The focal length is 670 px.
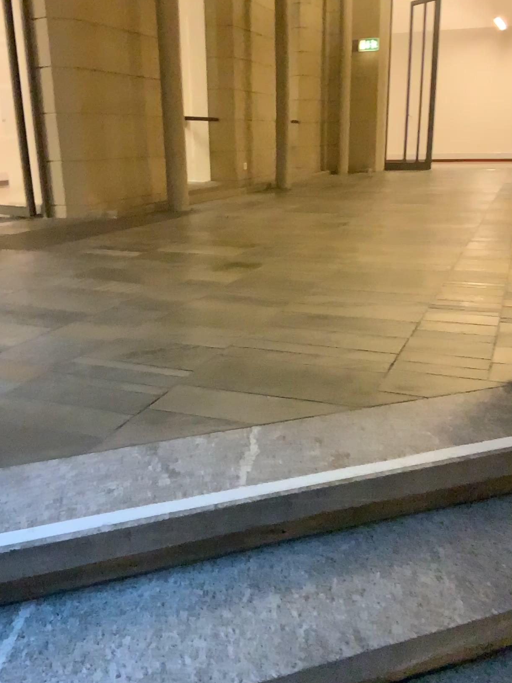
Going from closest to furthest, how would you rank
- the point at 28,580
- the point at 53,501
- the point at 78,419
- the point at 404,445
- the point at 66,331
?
the point at 28,580, the point at 53,501, the point at 404,445, the point at 78,419, the point at 66,331

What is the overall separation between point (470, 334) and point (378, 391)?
0.73 meters

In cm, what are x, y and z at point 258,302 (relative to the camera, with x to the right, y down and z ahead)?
(1, -18, 308)

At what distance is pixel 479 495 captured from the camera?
5.60 ft

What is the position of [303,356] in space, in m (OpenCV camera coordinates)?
(0.16, 0.05, 2.33)

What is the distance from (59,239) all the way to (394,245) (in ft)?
7.94

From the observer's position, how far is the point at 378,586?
4.52ft

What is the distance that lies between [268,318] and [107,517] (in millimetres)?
1563

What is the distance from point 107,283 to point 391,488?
2.31 m

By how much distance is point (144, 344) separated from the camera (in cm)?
251

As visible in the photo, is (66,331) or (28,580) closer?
(28,580)

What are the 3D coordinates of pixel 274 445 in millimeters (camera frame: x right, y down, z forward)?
(47, 261, 1692)

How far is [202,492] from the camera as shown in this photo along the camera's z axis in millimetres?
1469

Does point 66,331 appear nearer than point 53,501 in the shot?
No

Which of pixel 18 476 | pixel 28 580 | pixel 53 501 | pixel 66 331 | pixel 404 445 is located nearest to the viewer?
pixel 28 580

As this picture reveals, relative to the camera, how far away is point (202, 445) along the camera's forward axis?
170 centimetres

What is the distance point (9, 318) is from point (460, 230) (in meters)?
3.41

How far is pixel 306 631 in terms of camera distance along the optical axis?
4.14ft

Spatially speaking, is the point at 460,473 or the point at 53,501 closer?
the point at 53,501

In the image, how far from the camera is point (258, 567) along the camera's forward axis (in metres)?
1.44

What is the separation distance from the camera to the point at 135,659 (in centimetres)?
120

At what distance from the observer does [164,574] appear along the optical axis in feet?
4.67

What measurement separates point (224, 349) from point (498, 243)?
9.14 feet
